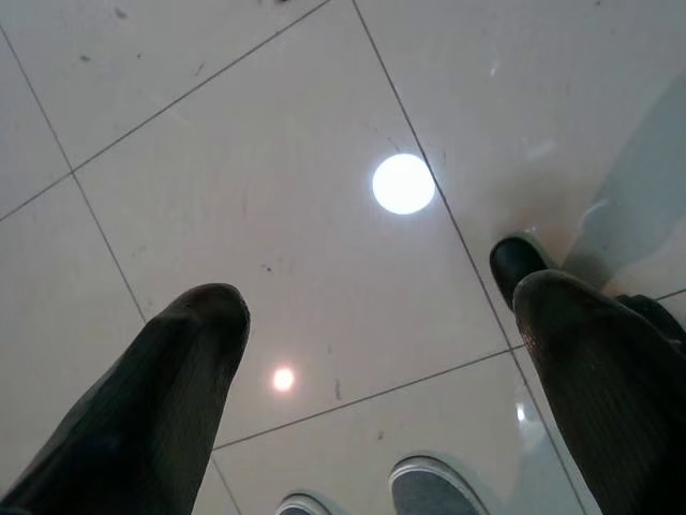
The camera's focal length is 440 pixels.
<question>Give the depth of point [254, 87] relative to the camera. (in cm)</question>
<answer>69.3 centimetres</answer>
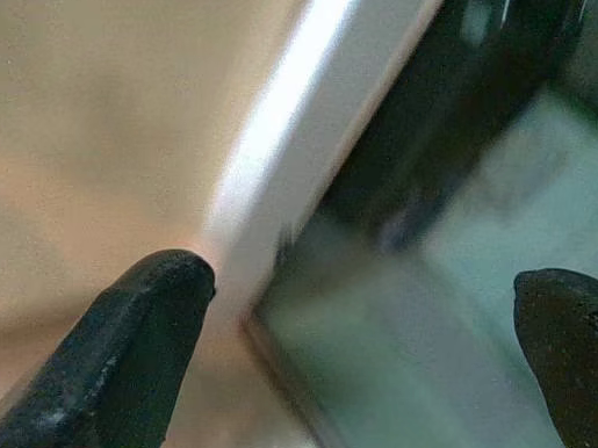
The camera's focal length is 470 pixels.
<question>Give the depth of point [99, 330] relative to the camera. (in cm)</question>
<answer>6.8 centimetres</answer>
